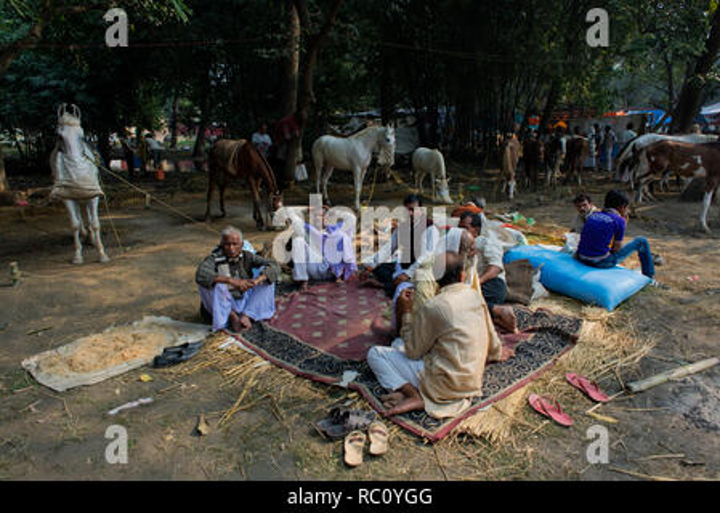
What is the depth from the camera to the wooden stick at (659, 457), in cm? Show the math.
Edge pixels: (636, 458), (685, 455)
Actual size parallel to the image plane ~ 28.6 cm
Apparent size = sqrt((685 - 636)**2 + (458 - 455)**2) = 49 px
Focal length ~ 450 px
Distance from the camera = focal length * actual size / apparent size = 450 * 28.6 / 49 = 262.7 cm
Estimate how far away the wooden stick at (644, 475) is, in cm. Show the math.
Edge pixels: (609, 467), (680, 479)
Actual size parallel to the image plane ~ 40.1 cm
Apparent size = sqrt((680 - 609)**2 + (479 - 467)**2) = 72 px
Distance from the camera = focal length * actual size / apparent size = 450 * 40.1 / 72 = 250.6 cm
